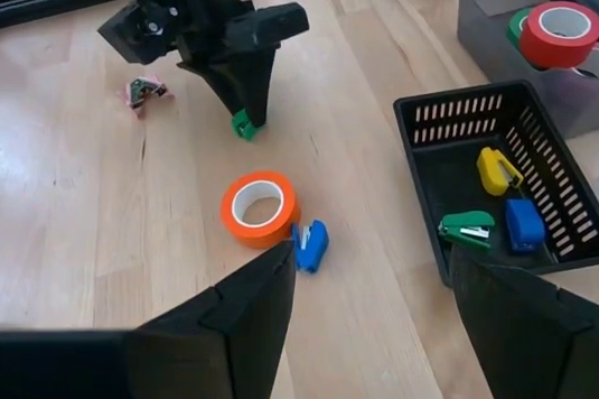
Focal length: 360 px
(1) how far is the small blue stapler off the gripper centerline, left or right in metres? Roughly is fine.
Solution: left 0.04
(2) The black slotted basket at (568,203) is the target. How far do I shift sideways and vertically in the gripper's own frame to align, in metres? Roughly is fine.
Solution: right 0.15 and down 0.04
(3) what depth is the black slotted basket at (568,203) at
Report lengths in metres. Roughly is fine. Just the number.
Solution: 0.25
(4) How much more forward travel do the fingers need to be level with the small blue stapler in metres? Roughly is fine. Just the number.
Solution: 0.15
